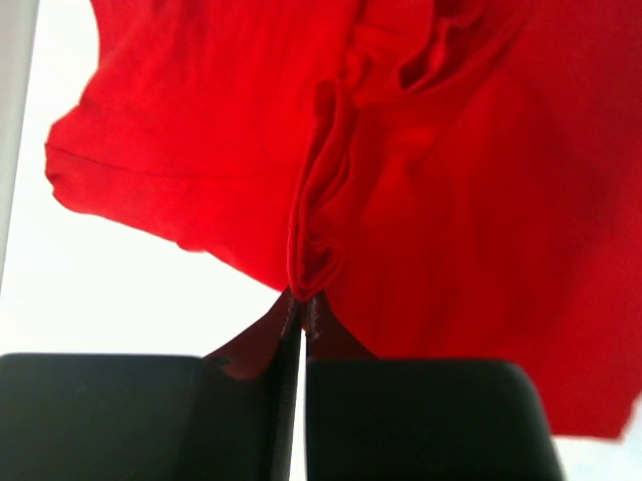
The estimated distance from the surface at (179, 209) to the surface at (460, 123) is 17.4 centimeters.
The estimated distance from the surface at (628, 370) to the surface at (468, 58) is 15.6 centimeters.
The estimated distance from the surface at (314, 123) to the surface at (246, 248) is 8.4 centimeters.
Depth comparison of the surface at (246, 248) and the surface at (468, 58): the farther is the surface at (246, 248).
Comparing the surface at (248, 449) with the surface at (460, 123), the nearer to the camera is the surface at (248, 449).
